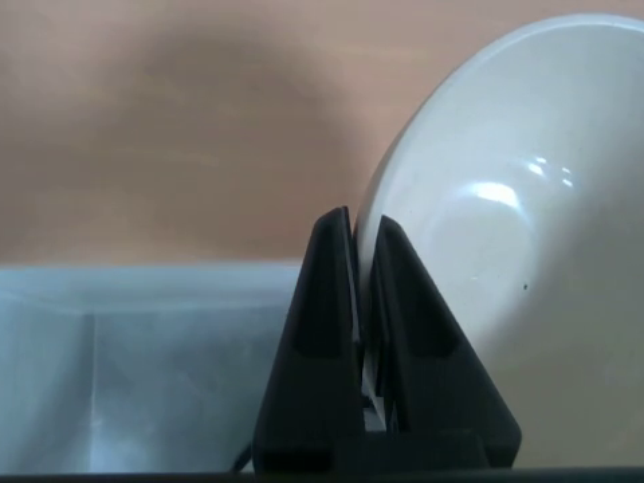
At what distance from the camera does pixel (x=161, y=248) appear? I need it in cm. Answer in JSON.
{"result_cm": 25.7}
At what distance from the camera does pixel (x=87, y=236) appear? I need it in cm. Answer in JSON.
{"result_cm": 24.9}
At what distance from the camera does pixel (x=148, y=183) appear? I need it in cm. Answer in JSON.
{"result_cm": 26.2}
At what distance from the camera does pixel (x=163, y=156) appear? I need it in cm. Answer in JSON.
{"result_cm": 26.6}
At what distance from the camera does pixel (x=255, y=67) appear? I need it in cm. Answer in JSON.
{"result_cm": 28.9}
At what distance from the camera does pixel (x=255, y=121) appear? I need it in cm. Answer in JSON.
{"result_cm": 28.4}
